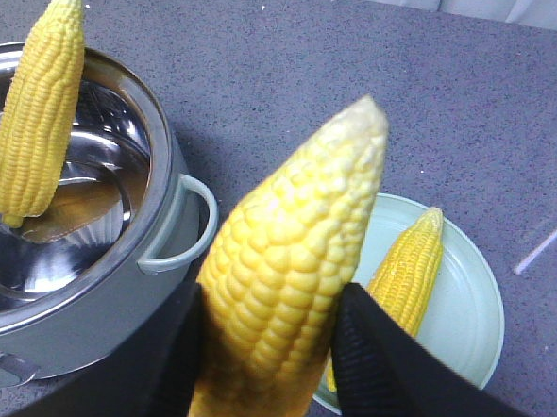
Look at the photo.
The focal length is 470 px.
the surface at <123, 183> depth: 17 inches
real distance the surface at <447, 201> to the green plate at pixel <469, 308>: 4 inches
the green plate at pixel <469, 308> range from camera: 15 inches
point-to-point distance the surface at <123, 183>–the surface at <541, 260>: 15 inches
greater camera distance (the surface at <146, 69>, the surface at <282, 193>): the surface at <146, 69>
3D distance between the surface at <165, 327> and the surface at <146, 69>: 21 inches
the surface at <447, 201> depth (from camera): 18 inches
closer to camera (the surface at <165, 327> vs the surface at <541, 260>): the surface at <165, 327>
